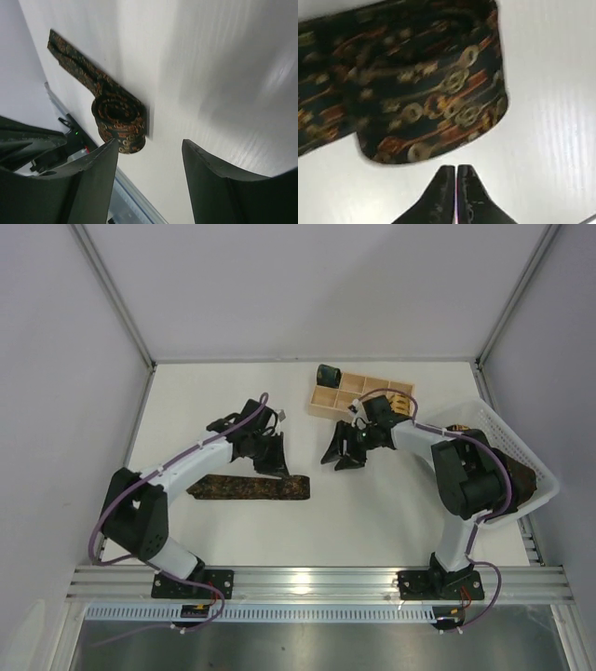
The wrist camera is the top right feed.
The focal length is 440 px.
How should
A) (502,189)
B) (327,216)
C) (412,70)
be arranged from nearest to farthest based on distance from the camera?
(412,70), (327,216), (502,189)

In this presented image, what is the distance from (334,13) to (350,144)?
71 millimetres

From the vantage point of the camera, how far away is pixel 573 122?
30.2 centimetres

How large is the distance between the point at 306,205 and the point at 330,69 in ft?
0.28

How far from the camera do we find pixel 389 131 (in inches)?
7.03

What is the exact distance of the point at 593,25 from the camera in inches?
10.61

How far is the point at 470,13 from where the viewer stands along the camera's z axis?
0.643 ft

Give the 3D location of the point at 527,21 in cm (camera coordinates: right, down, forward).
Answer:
(4.6, -5.1, 24.6)

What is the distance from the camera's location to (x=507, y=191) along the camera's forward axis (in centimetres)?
30.3

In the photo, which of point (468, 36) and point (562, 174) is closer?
point (468, 36)

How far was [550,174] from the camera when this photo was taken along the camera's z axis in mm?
317

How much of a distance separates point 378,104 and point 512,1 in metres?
0.10

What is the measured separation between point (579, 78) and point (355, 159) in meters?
0.15

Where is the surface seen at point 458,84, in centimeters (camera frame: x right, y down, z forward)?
(0.5, -1.1, 17.8)

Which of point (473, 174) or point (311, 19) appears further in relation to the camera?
point (311, 19)

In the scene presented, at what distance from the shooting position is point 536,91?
0.27m

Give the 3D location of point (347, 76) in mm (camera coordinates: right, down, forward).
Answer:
(-40, -14, 175)

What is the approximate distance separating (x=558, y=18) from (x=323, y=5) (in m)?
0.14

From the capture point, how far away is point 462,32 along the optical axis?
189 mm

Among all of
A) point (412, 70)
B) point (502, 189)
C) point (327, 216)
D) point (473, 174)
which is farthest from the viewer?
point (502, 189)

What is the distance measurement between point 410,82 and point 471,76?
0.090ft

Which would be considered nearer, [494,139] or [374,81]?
[374,81]

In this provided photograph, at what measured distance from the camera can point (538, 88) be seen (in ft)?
0.89
